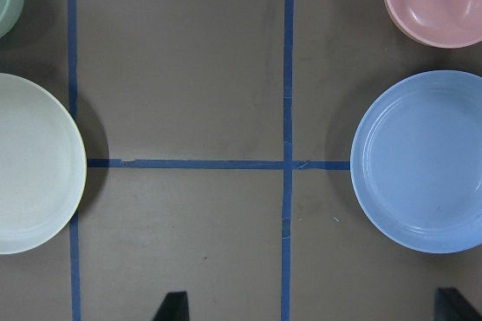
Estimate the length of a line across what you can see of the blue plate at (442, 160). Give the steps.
Physical size ≈ 20.1 cm
Edge pixels: (442, 70), (442, 253)
Apparent size = 253 - 70 = 183 px
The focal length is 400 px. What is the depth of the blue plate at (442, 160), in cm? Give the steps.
Distance from the camera = focal length · physical size / apparent size = 400 · 20.1 / 183 = 43.9 cm
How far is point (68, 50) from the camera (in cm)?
45.7
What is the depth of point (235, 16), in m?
0.45
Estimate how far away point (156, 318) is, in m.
0.12
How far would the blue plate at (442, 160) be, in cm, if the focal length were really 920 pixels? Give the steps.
Distance from the camera = focal length · physical size / apparent size = 920 · 20.1 / 183 = 101.0 cm
